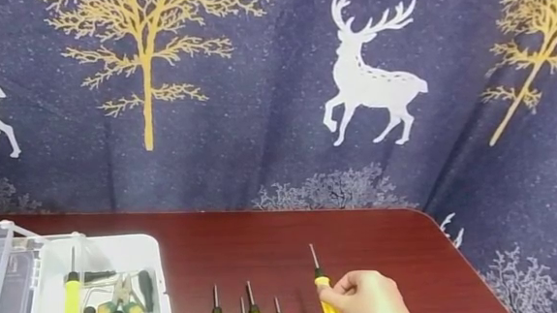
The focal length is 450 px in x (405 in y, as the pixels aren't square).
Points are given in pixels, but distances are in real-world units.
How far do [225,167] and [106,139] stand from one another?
19.5cm

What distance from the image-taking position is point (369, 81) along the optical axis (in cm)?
72.7

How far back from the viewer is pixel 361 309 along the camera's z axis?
490mm

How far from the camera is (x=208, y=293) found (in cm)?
61.6

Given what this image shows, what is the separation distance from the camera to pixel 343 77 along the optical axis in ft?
2.33

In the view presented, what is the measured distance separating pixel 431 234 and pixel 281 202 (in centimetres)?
26.9

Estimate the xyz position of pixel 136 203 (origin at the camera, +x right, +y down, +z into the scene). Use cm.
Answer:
(-23.8, 8.7, 73.6)

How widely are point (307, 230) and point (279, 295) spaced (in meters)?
0.19

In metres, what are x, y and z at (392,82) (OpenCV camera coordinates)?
(0.165, -0.122, 0.736)

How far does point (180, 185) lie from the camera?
2.435 ft

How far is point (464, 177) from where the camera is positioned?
89.6cm

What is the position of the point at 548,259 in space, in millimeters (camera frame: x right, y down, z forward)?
(357, 157, 682)

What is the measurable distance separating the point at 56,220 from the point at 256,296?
1.174 ft

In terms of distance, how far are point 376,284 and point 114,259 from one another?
0.35 metres

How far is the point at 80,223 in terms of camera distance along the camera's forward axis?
2.303 feet

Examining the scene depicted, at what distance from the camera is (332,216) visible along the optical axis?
86.2 cm

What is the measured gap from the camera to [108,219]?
0.73 meters
